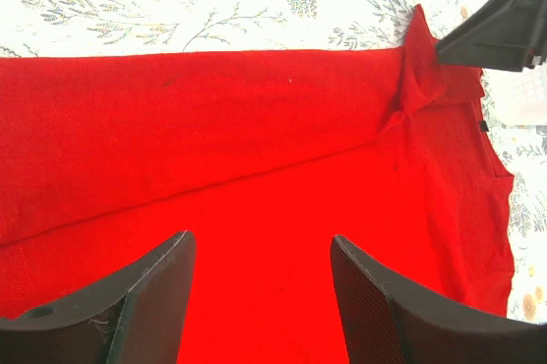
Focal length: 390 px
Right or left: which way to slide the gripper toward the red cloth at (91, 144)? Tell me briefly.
Should be left.
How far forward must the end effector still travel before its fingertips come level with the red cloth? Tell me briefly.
Looks like 104 millimetres.
